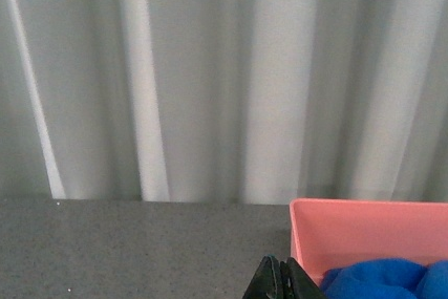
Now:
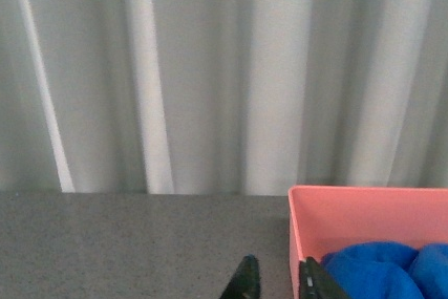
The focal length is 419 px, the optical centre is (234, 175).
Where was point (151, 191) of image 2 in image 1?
[146, 198]
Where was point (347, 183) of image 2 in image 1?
[351, 192]
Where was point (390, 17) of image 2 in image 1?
[399, 20]
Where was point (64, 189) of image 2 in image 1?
[55, 195]
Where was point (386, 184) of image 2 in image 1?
[392, 194]
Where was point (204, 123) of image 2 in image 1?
[201, 128]
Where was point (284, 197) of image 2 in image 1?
[285, 207]
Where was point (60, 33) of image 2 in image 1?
[49, 32]
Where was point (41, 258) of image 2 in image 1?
[28, 271]
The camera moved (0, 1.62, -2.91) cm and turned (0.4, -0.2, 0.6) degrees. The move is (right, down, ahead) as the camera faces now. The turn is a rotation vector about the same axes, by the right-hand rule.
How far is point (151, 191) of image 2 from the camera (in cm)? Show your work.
Same point in image 1: (146, 198)
Lens distortion: small
Without the rotation = (146, 198) rotated by (-0.4, 0.2, -0.6) degrees = (148, 202)
Parallax in y = 202 − 191 = 11 px
Pixels from centre = 202 − 175 = 27 px
Depth = (focal length × move down − pixels from centre × move ahead) ÷ parallax = (419 × 1.62 − 27 × (-2.91)) ÷ 11 = (678.78 − (-78.57)) ÷ 11 = 757.35 ÷ 11 = 68.9 cm
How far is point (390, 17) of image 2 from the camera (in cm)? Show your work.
Same point in image 1: (399, 20)
Lens distortion: small
Without the rotation = (399, 20) rotated by (-0.4, 0.2, -0.6) degrees = (399, 21)
Parallax in x = 399 − 390 = 9 px, too small to triangulate
Depth ≈ 53.6 cm
